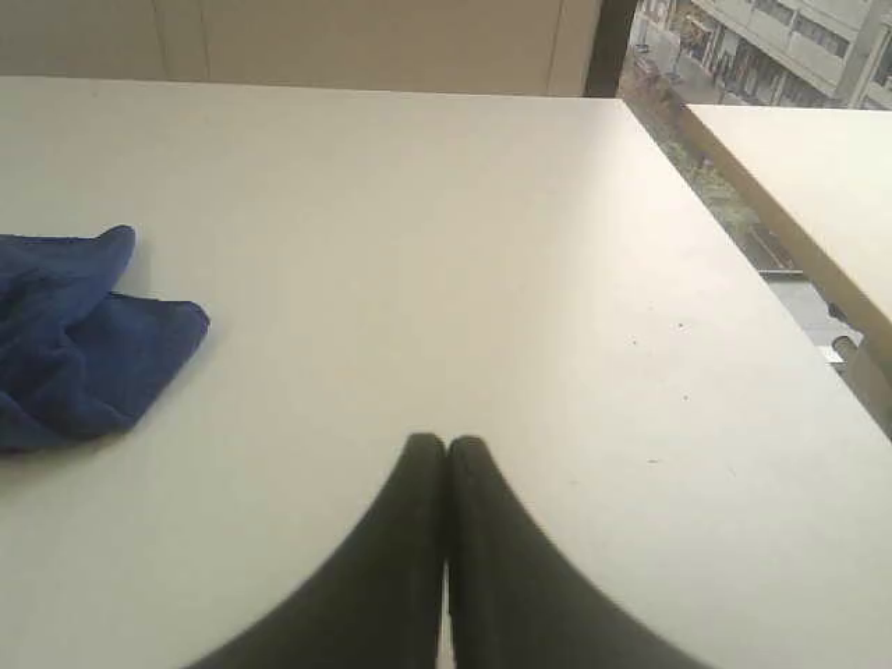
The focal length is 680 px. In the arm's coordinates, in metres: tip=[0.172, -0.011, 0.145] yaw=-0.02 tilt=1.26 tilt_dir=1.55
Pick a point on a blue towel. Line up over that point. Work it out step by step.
Blue towel: pixel (77, 335)
Spot straight below the gripper: below the image
Error right in the image ≈ -0.178 m
Error up in the image ≈ 0.187 m
Image right, in the arm's axes = (cos(yaw), sin(yaw)) = (cos(-0.02), sin(-0.02)) = (1.000, -0.020)
Image up, in the arm's axes = (-sin(yaw), cos(yaw)) = (0.020, 1.000)
Move = error right × image right + error up × image up = -0.178 × (1.000, -0.020) + 0.187 × (0.020, 1.000) = (-0.174, 0.191) m
Goal = tip + move = (0.172, -0.011) + (-0.174, 0.191) = (-0.002, 0.180) m
Length of the move = √((-0.174)² + 0.191²) = 0.258 m
Lined up before moving (within 0.02 m)? 0.258 ≥ 0.02, so no
